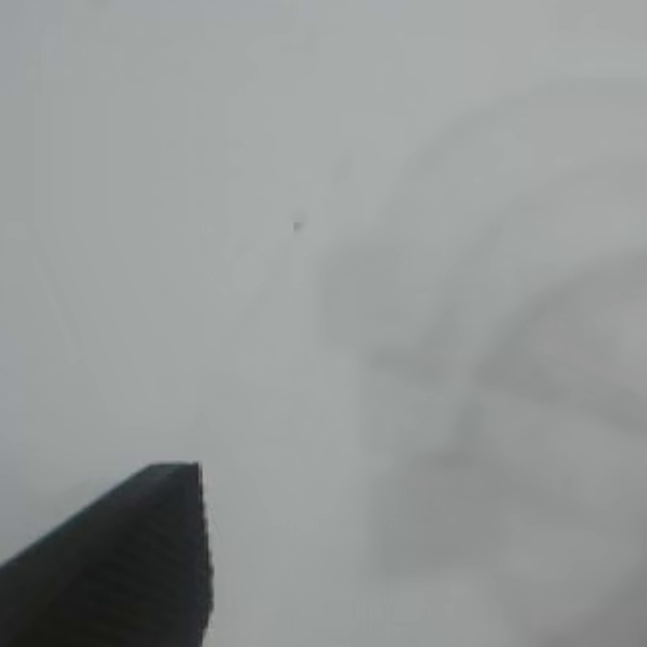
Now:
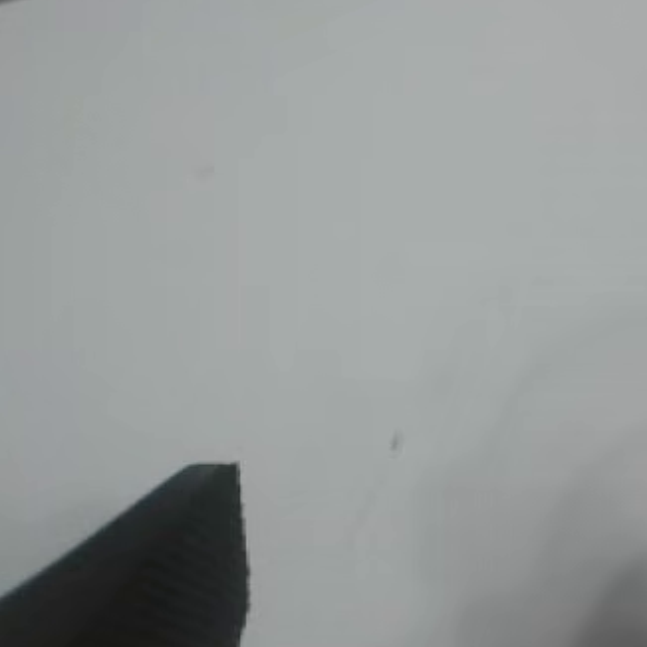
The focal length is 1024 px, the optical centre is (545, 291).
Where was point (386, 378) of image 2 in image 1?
[298, 193]
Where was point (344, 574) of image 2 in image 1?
[263, 370]
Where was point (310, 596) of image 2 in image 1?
[230, 392]
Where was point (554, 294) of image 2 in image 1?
[465, 104]
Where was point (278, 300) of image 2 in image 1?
[187, 131]
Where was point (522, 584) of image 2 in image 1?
[439, 364]
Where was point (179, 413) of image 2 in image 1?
[91, 241]
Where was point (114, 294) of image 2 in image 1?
[19, 137]
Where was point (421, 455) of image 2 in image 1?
[336, 259]
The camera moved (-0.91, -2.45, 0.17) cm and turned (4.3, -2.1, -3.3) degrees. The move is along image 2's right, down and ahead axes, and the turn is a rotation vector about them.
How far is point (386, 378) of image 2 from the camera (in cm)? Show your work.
In image 1: (298, 193)
Lens distortion: small
Without the rotation = (298, 193) rotated by (-4.3, 2.1, 3.3) degrees = (342, 258)
Parallax in y = 258 - 378 = -120 px
Pixels from centre = 258 - 291 = -33 px
Depth = (focal length * move down - pixels from centre * move ahead) / parallax = (1024 * (-2.45) - (-33) * 0.17) / (-120) = (-2508.8 - (-5.61)) / (-120) = -2503.19 / (-120) = 20.9 cm
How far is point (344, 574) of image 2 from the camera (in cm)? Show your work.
In image 1: (263, 370)
Lens distortion: small
Without the rotation = (263, 370) rotated by (-4.3, 2.1, 3.3) degrees = (295, 431)
Parallax in y = 431 - 574 = -143 px
Pixels from centre = 431 - 291 = 140 px
Depth = (focal length * move down - pixels from centre * move ahead) / parallax = (1024 * (-2.45) - 140 * 0.17) / (-143) = (-2508.8 - 23.8) / (-143) = -2532.6 / (-143) = 17.7 cm
